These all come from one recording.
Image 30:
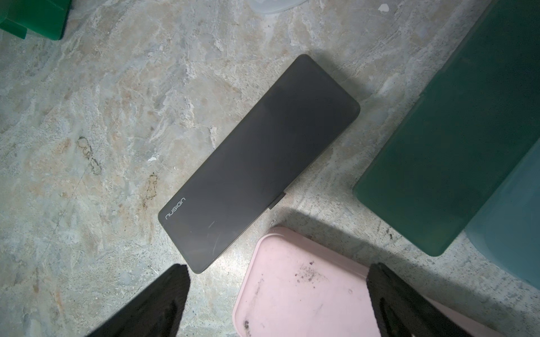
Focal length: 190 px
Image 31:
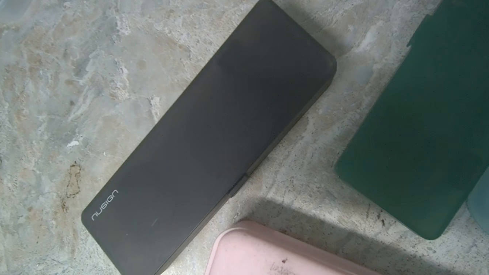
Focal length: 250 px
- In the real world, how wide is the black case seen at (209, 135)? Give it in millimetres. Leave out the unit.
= 71
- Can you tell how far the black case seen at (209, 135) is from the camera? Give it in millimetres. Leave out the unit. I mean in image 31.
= 168
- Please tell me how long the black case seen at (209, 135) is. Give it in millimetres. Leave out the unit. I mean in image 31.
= 195
